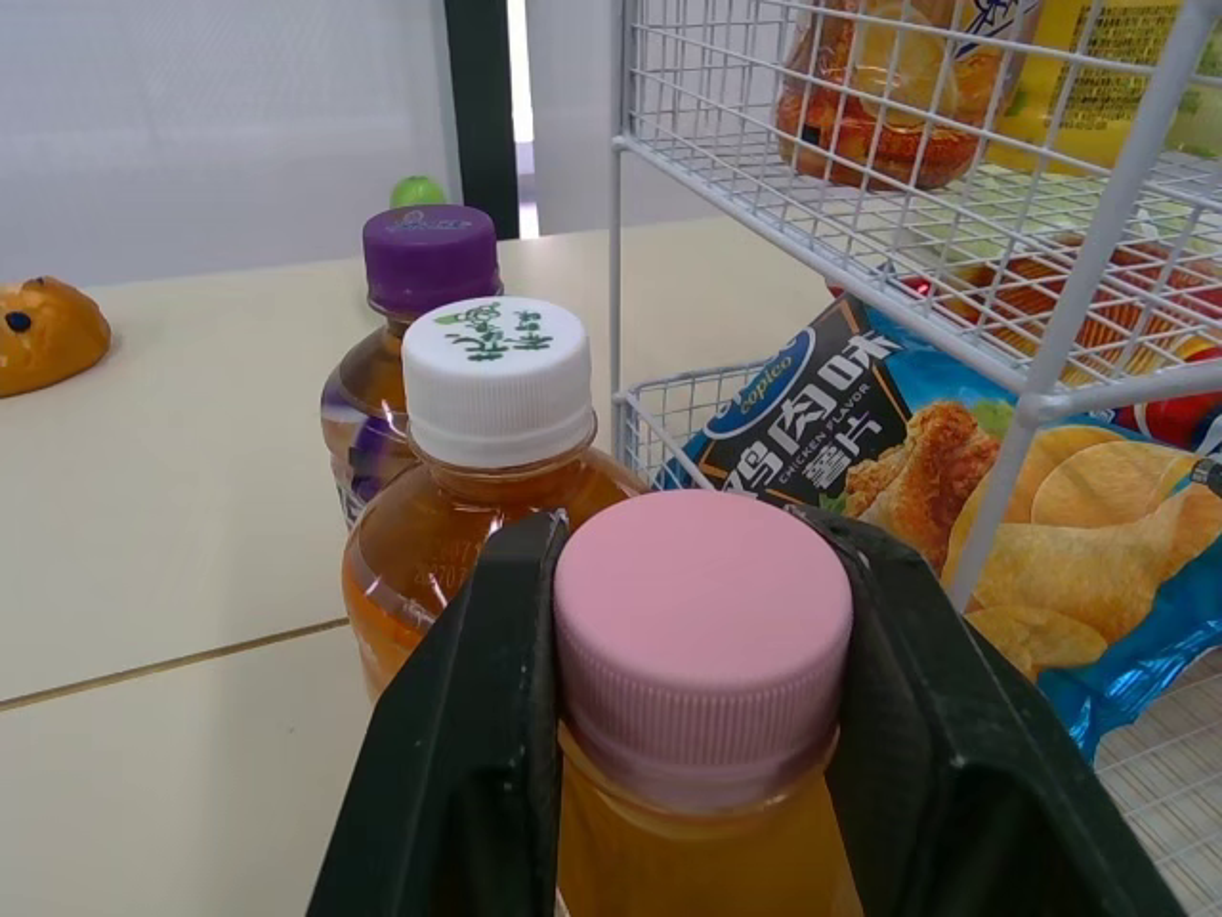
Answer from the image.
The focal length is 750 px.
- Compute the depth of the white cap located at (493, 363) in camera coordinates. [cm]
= 10.7
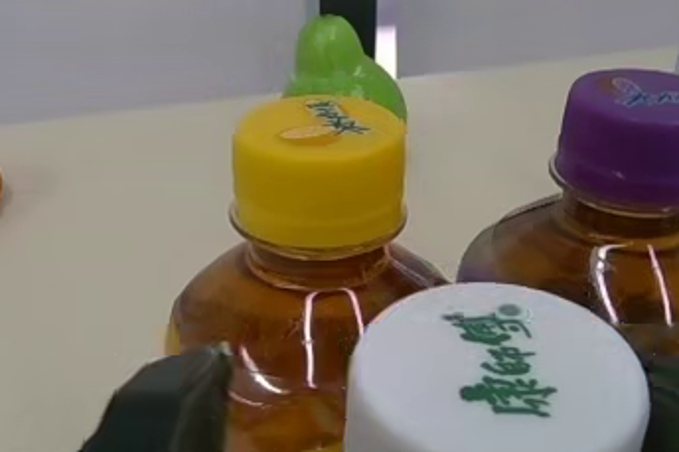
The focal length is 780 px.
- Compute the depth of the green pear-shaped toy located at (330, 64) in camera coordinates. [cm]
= 43.2
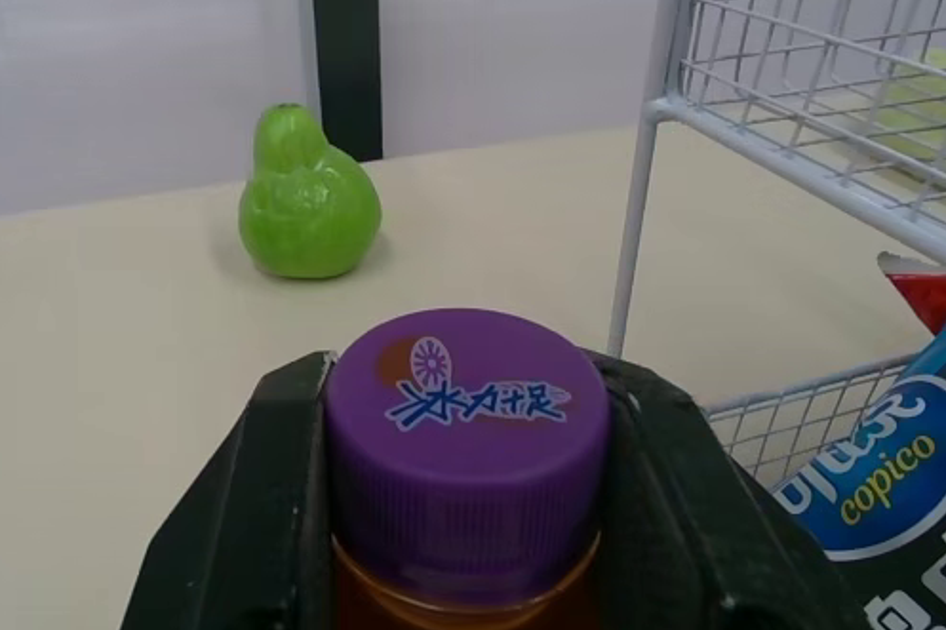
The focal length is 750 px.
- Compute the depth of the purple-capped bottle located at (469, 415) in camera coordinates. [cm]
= 7.5
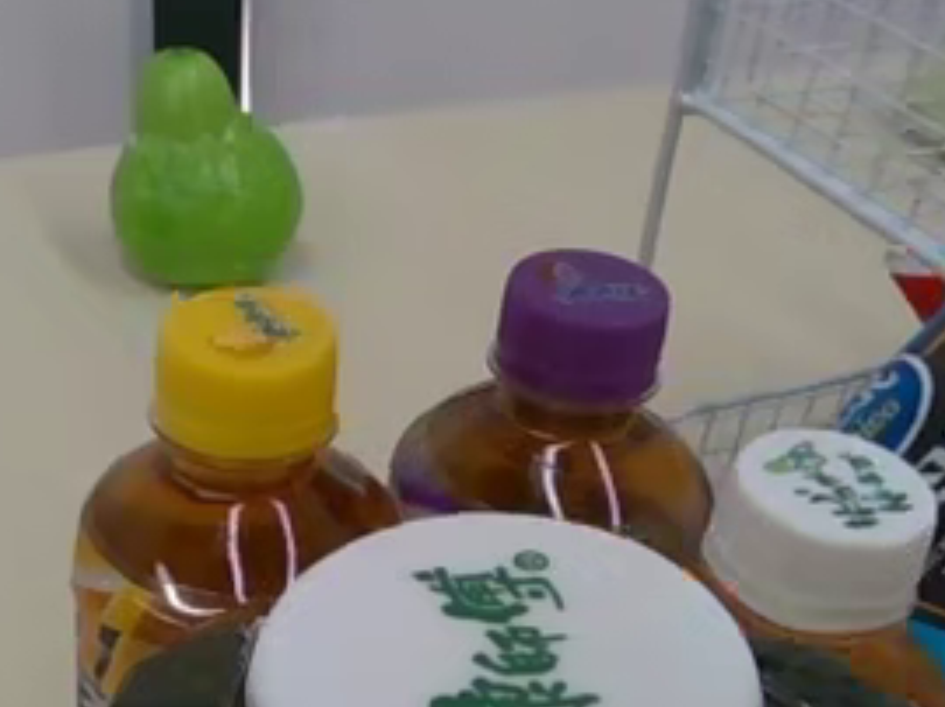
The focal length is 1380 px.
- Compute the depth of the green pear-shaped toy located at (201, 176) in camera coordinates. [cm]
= 51.6
